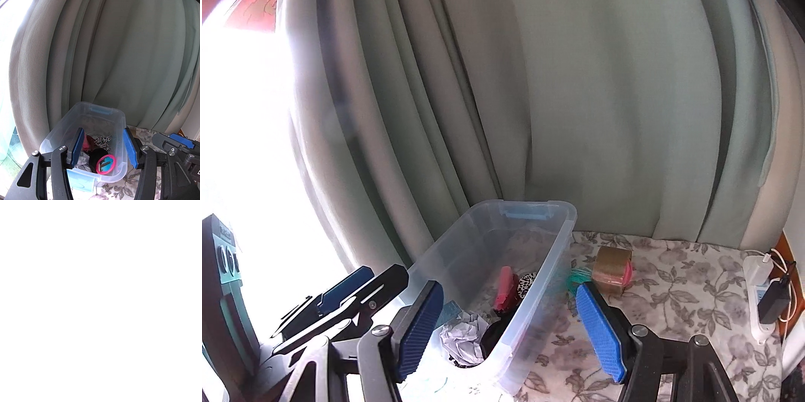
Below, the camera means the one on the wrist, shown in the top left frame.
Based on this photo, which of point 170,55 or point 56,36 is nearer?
point 56,36

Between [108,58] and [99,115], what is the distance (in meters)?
0.274

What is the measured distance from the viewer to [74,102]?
509 mm

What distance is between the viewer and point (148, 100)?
1.499 ft

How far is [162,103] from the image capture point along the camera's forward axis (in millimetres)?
420

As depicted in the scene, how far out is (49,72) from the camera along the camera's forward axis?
22.1 cm

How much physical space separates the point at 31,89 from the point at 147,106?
0.514m

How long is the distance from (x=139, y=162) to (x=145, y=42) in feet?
1.483

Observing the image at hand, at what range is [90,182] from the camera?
14.3 cm

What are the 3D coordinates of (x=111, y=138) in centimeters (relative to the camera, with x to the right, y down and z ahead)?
(4.7, 16.2, 37.4)

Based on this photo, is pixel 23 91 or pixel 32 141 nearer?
pixel 23 91

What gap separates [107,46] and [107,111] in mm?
308

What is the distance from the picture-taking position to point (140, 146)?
0.073 metres

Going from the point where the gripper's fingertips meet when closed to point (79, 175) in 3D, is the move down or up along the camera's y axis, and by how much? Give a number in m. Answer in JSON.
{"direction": "down", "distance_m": 0.120}

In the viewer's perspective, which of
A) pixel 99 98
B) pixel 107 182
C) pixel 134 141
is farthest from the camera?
pixel 99 98

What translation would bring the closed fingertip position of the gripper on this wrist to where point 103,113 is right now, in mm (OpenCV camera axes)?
(10, 19, 290)

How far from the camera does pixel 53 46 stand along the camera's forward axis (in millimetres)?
192

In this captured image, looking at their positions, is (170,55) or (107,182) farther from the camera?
(170,55)

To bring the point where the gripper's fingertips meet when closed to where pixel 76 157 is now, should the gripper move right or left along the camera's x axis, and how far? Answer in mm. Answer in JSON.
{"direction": "left", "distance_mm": 26}

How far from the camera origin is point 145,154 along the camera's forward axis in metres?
0.063

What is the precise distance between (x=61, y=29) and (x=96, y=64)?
10.80 inches

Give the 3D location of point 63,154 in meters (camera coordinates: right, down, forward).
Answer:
(-0.032, 0.045, 0.066)

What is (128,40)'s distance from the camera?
13.78 inches

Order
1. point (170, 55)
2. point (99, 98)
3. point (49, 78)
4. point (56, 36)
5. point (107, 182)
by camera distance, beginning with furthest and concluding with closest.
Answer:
point (99, 98)
point (170, 55)
point (49, 78)
point (56, 36)
point (107, 182)

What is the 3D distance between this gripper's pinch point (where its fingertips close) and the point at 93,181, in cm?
13.1

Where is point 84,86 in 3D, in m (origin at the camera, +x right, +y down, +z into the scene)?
(-0.085, -0.074, 0.501)

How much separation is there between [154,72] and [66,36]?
39.9cm
